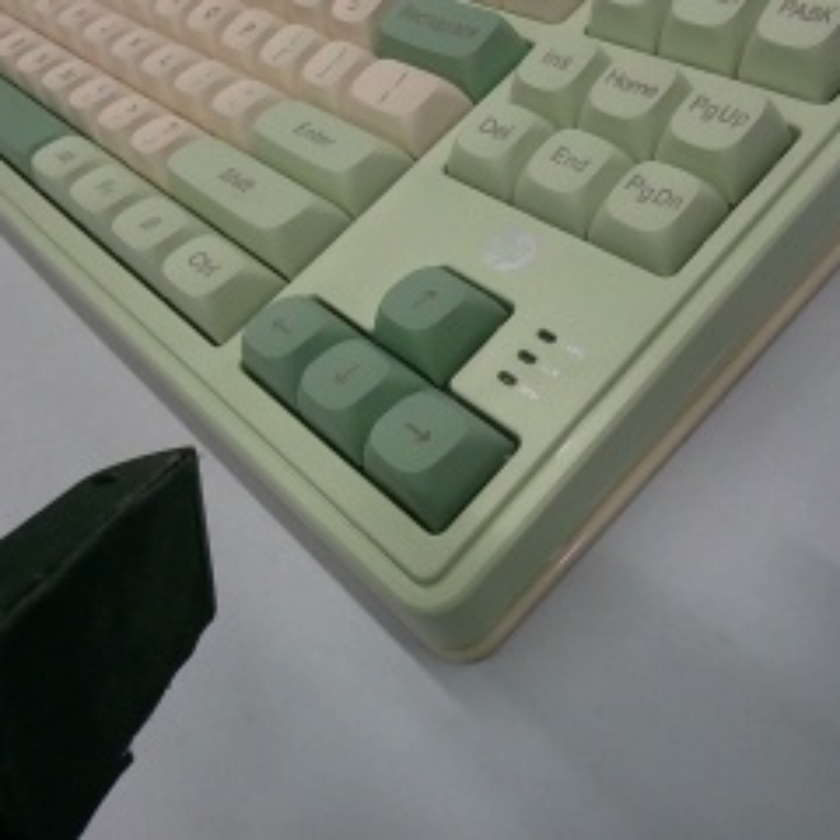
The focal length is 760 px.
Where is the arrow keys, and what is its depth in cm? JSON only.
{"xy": [376, 376], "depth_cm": 12.3}
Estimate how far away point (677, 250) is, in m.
0.126
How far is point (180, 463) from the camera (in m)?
0.084
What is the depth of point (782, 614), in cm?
11.7
